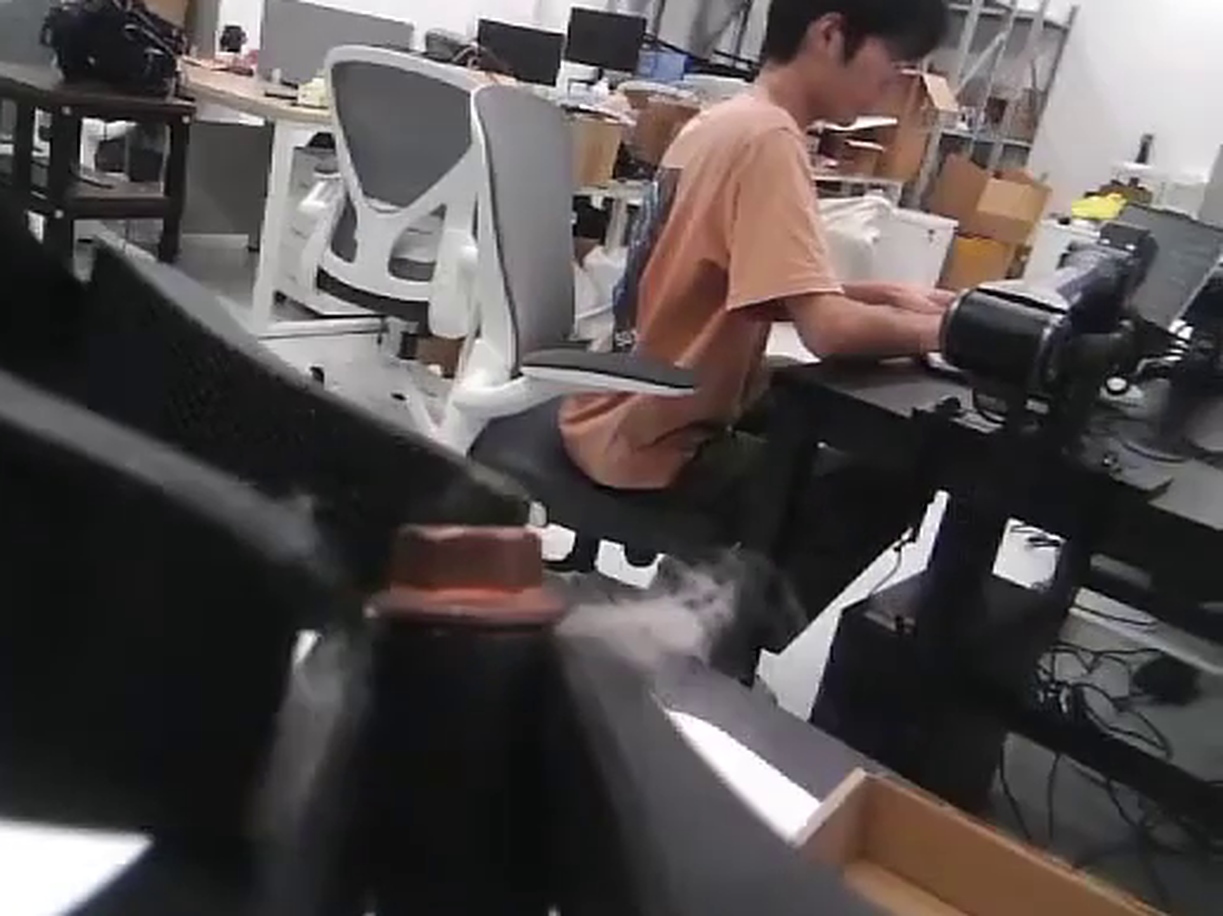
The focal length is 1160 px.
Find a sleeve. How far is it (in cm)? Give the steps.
Location: (779, 256)
Edge pixels: (754, 144), (784, 300)
Size in the image = √((784 - 754)² + (300 - 144)²) = 159 px
True size ≈ 21.8 cm
Depth = focal length · true size / size in the image = 1160 · 21.8 / 159 = 159.0 cm
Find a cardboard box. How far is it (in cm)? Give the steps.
Location: (999, 204)
Edge pixels: (980, 234), (996, 174)
Size in the image = √((996 - 980)² + (234 - 174)²) = 62 px
True size ≈ 30.1 cm
Depth = focal length · true size / size in the image = 1160 · 30.1 / 62 = 563.2 cm
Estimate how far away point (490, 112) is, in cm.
177.8
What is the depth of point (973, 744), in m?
1.85
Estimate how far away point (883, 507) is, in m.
1.73
